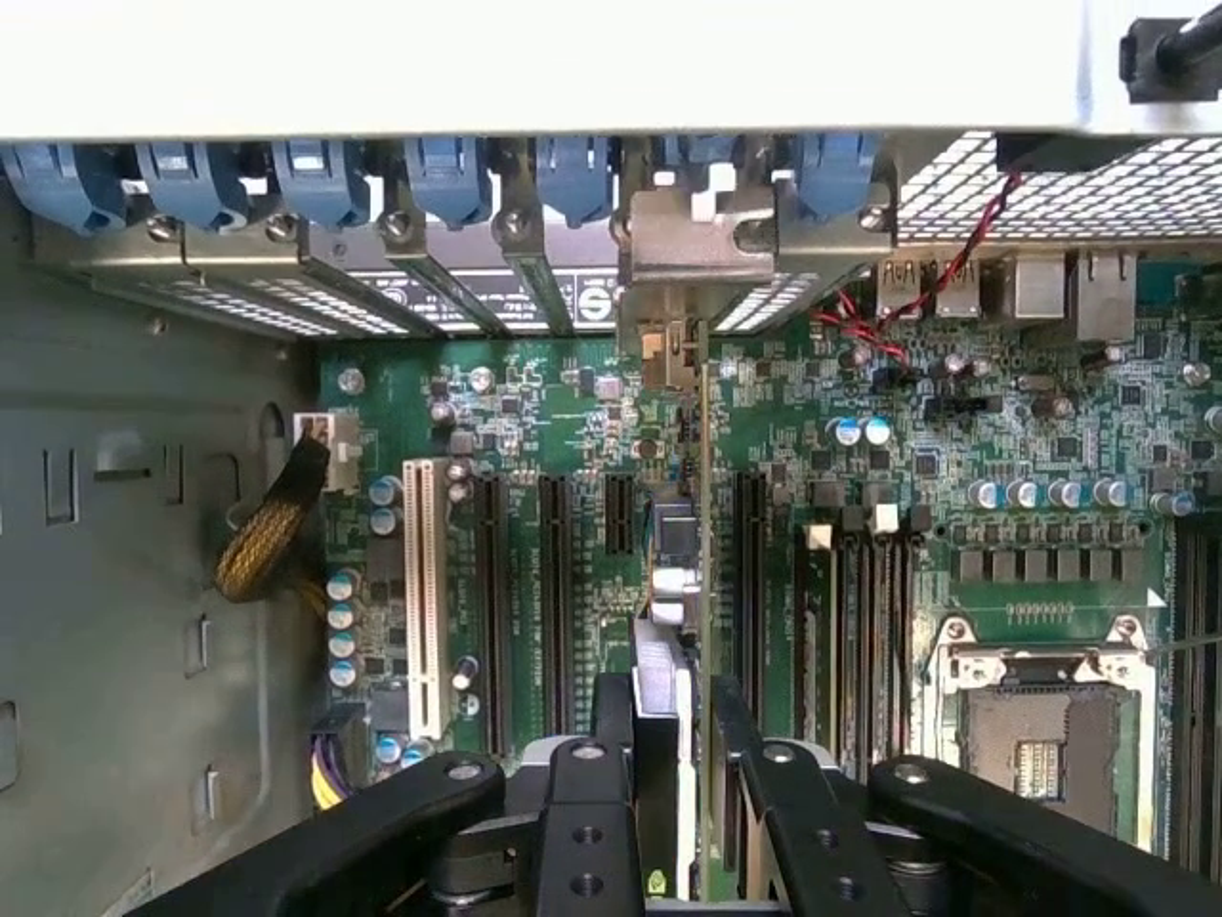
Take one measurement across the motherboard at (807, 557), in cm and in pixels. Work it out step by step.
True size: about 28.2 cm
Endpoints: (327, 557), (1207, 557)
Apparent size = 1207 - 327 = 880 px
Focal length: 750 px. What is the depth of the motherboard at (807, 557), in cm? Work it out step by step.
Distance from the camera = focal length * true size / apparent size = 750 * 28.2 / 880 = 24.0 cm
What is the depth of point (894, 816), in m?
0.097
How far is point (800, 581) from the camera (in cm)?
24.0
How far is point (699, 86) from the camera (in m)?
0.086
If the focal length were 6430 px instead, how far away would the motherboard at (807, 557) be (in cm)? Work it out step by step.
Distance from the camera = focal length * true size / apparent size = 6430 * 28.2 / 880 = 206.1 cm
